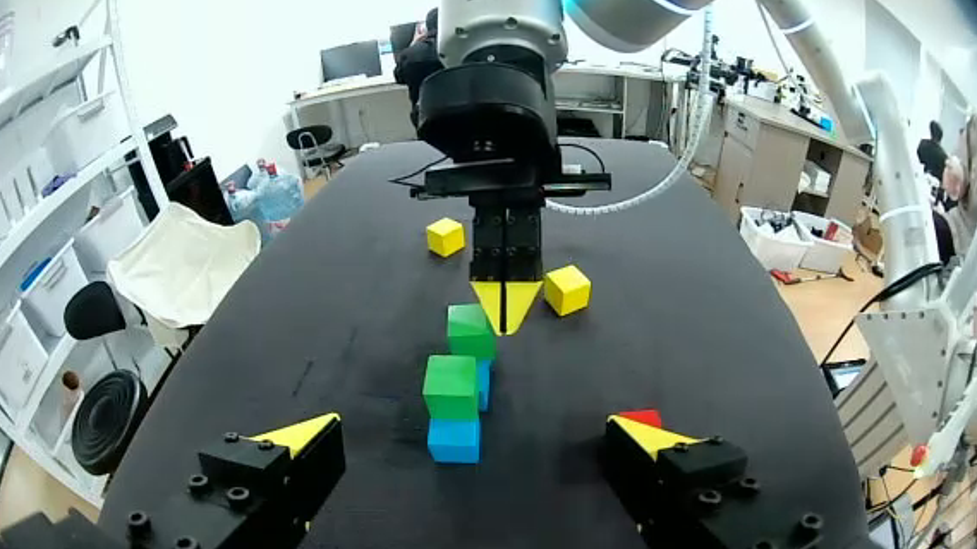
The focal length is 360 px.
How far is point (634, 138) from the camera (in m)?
2.550
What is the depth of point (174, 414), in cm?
25.4
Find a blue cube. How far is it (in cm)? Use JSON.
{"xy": [452, 440], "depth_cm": 21.0}
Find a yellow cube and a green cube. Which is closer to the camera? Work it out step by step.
Yellow cube: pixel (567, 285), depth: about 31.1 cm
Green cube: pixel (452, 374), depth: about 21.6 cm
Compare the depths: 21.6 < 31.1
Closer to the camera: green cube
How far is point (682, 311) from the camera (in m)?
0.314
